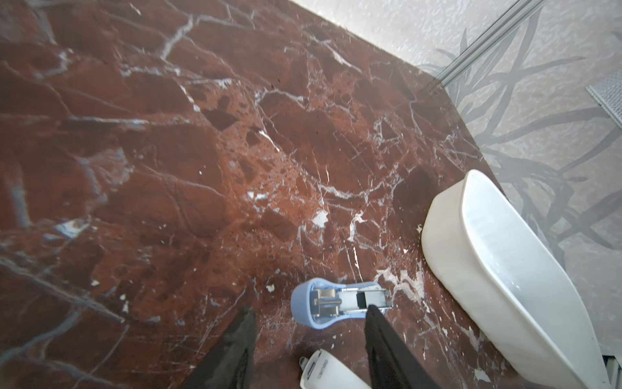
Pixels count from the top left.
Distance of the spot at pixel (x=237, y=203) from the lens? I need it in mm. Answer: The depth is 181 mm.
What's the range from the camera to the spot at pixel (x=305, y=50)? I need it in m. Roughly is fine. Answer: Close to 0.34 m.
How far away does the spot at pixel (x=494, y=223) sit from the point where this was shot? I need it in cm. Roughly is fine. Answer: It's 33 cm away.
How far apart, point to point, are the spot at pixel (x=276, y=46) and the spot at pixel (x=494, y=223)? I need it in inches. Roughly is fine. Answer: My estimate is 16 in.
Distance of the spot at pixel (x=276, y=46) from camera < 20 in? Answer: Yes.
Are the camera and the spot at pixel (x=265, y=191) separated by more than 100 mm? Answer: Yes.
